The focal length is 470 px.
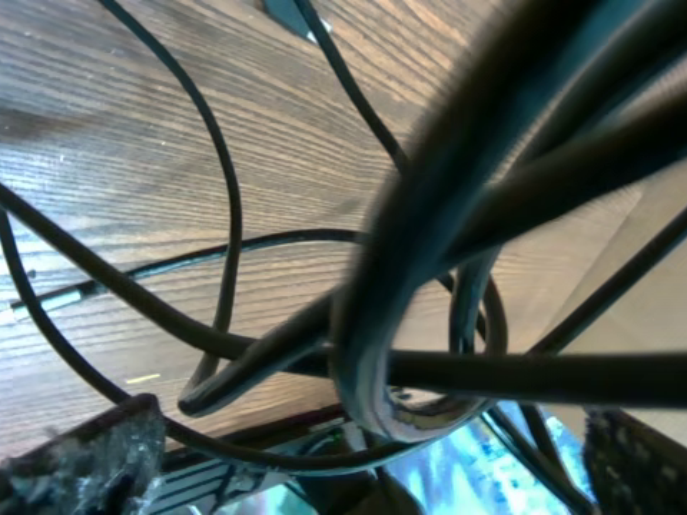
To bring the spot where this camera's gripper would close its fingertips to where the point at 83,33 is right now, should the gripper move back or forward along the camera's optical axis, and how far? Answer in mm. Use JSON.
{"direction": "forward", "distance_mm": 94}

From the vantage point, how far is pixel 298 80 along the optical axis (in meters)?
0.25

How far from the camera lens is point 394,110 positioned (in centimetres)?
30.6

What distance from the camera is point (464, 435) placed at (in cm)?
98.7

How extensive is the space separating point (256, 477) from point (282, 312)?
0.18 meters

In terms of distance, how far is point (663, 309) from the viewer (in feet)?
2.34

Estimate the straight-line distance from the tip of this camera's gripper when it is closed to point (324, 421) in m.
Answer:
0.40

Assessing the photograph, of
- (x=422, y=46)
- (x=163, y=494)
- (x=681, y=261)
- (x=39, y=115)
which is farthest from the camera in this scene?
(x=681, y=261)

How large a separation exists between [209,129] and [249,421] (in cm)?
28.0

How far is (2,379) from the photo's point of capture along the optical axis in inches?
10.15

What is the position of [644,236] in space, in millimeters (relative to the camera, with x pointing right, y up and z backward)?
(507, 35, -740)

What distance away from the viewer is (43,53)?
0.19 meters

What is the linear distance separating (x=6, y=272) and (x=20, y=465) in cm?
19.6

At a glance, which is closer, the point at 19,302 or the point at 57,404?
the point at 19,302

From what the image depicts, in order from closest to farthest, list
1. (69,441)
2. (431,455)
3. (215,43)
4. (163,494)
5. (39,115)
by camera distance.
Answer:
(69,441) < (39,115) < (215,43) < (163,494) < (431,455)

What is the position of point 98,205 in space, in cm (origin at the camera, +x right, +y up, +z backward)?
(-11.7, 2.5, -23.2)

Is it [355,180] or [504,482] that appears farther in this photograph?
[504,482]

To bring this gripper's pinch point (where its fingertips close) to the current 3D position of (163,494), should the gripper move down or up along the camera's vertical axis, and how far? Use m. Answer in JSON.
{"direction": "down", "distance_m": 0.154}

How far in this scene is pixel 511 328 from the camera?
724mm

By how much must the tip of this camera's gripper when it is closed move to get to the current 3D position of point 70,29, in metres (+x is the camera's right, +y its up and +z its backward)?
(-0.111, 0.121, -0.091)

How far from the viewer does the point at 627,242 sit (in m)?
0.76

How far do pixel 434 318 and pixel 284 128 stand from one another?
1.072ft

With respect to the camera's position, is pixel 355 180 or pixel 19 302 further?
pixel 355 180

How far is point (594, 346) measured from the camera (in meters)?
0.79

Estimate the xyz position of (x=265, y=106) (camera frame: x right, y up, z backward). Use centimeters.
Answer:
(-4.1, 8.0, -25.1)

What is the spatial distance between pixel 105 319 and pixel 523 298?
570 millimetres
